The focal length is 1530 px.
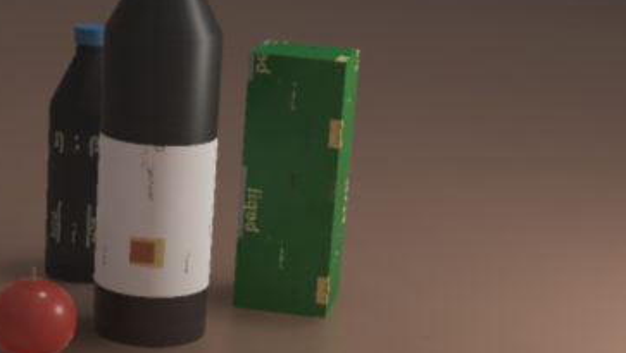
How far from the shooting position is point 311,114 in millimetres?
1204

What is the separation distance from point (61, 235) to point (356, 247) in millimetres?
311

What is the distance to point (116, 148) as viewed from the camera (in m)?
1.115

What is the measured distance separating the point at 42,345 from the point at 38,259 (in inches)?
10.78

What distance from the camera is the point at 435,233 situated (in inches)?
60.05

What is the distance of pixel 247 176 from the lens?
1224 mm

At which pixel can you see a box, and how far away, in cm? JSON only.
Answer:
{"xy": [294, 176], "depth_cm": 121.7}

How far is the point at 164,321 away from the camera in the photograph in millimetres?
1138

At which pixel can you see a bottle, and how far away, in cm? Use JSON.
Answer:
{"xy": [157, 152], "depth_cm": 110.6}

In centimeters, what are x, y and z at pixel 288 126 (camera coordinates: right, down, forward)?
(-1.9, -3.9, 120.9)

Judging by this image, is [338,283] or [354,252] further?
[354,252]

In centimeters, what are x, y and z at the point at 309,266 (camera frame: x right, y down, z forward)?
(-0.3, 7.2, 123.1)

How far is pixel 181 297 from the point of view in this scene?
1140 mm

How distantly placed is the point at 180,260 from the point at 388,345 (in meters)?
0.181

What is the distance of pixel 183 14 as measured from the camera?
3.595ft

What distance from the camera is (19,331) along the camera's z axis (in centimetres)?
106.6

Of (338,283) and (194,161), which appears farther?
(338,283)

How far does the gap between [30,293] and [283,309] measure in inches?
9.66
